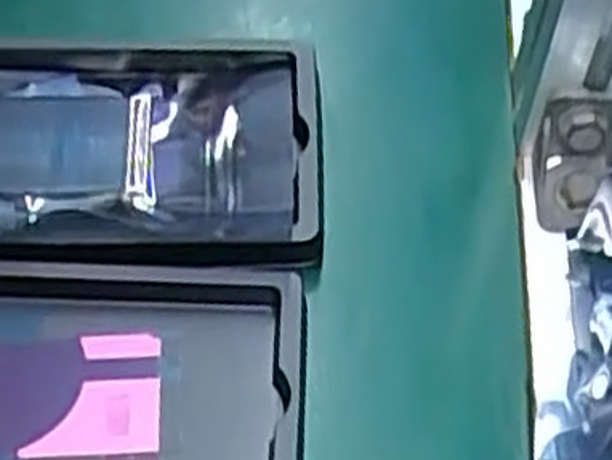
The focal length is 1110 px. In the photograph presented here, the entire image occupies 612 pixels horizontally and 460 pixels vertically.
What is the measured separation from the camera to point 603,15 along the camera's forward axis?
0.36m

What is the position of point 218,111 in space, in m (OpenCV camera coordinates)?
(-0.031, -0.041, 0.400)

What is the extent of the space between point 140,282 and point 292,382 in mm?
61

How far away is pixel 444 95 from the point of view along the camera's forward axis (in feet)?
1.50

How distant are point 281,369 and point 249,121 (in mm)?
102

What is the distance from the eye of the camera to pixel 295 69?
395mm

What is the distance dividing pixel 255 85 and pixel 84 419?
137mm

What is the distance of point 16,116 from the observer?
39.6 centimetres

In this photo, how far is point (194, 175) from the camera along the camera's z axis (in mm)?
379

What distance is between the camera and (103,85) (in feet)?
1.33

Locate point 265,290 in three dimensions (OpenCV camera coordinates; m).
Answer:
(-0.013, 0.020, 0.358)

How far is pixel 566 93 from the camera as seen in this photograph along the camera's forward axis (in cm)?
37.7

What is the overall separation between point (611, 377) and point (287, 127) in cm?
14.3

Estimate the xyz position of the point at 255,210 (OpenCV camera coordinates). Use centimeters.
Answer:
(-1.6, -0.6, 36.1)

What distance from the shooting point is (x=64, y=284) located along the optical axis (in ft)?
1.18

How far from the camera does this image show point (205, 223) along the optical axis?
0.36 metres
